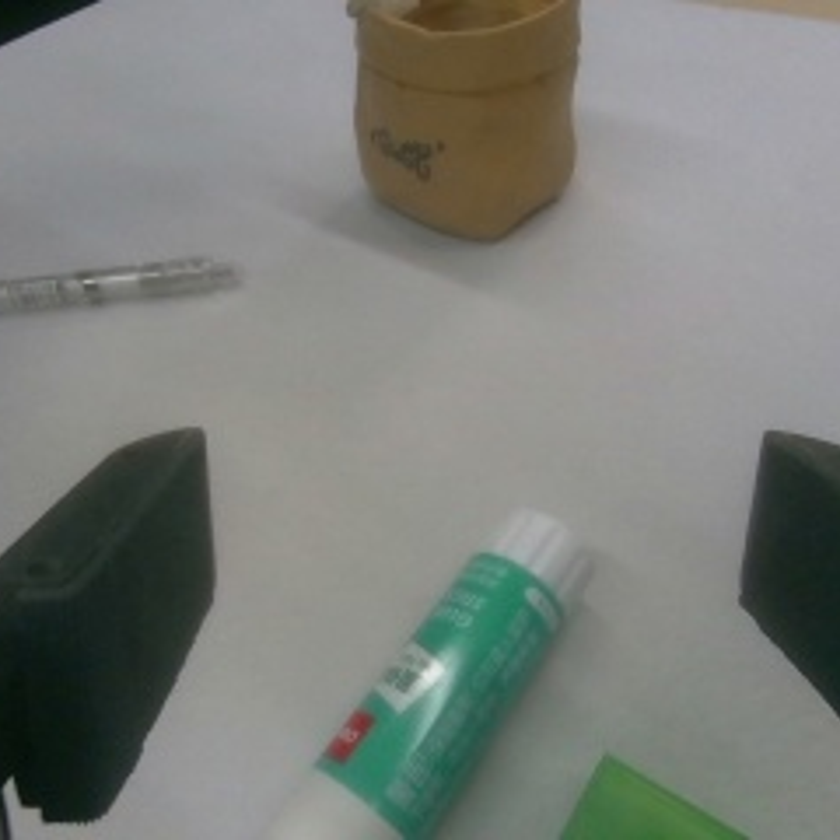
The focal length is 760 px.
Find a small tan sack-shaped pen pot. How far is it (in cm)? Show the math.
Pixel: (463, 124)
Edge pixels: (355, 119), (572, 119)
Span in the image = 572 - 355 = 217 px
Actual span ≈ 7.9 cm
Distance = focal length · actual span / span in the image = 760 · 7.9 / 217 = 27.7 cm
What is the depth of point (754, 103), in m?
0.333
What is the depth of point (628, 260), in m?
0.268
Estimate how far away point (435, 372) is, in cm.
24.1
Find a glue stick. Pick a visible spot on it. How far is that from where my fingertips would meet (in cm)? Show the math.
Where the fingertips would meet: pixel (468, 464), depth ≈ 11.2 cm
Glue stick: pixel (397, 761), depth ≈ 13.7 cm
Ahead = object depth - fingertip depth = 13.7 - 11.2 = 2.5 cm
Right of the fingertips ≈ -1.1 cm
Down from the fingertips ≈ 5.5 cm
Distance = √(ahead² + right² + down²) = √(2.5² + (-1.1)² + 5.5²) = 6.1 cm
